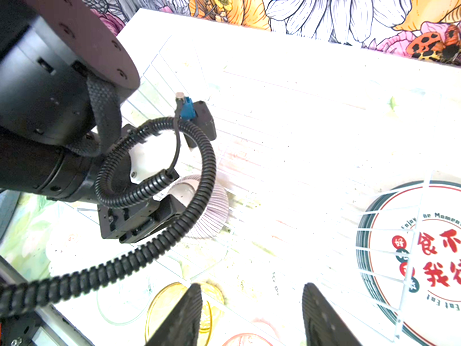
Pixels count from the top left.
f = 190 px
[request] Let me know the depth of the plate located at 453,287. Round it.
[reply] 24 cm
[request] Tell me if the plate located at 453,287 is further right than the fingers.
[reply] Yes
